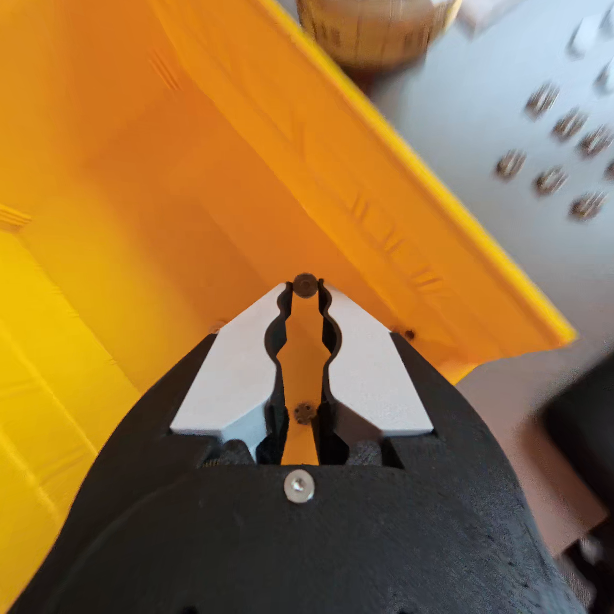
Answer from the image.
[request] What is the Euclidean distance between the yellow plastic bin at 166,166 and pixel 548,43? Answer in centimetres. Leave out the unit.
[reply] 29.6
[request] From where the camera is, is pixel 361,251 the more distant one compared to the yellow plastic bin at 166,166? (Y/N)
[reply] N
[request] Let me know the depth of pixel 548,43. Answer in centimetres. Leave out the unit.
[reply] 18.8
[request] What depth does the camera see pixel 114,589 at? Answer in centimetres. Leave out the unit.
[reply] 3.9
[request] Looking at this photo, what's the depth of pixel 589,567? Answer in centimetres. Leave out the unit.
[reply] 20.0
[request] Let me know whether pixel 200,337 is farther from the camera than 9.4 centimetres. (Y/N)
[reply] Y
